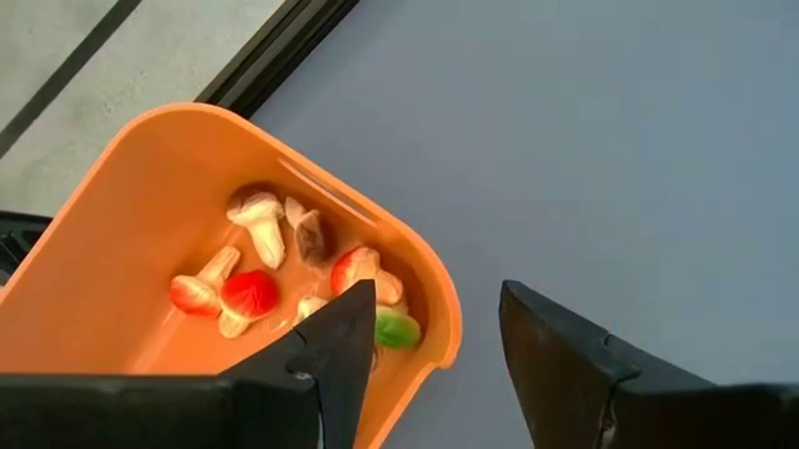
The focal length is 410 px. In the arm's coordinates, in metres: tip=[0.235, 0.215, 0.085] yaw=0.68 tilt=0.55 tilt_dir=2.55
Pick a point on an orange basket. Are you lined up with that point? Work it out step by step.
Orange basket: pixel (149, 175)
Going straight down, the gripper lands at: (445, 299)
Gap right in the picture ≈ -0.118 m
Gap up in the picture ≈ 0.050 m
Picture right, in the arm's axes = (cos(yaw), sin(yaw)) = (cos(0.68), sin(0.68)) = (0.778, 0.629)
Picture up, in the arm's axes = (-sin(yaw), cos(yaw)) = (-0.629, 0.778)
Move = gap right · picture right + gap up · picture up = -0.118 · (0.778, 0.629) + 0.050 · (-0.629, 0.778) = (-0.123, -0.035) m
Target = tip + move = (0.235, 0.215) + (-0.123, -0.035) = (0.112, 0.180) m
Distance to move = √((-0.123)² + (-0.035)²) = 0.128 m
Lined up (within 0.02 m)? 0.128 ≥ 0.02, so no
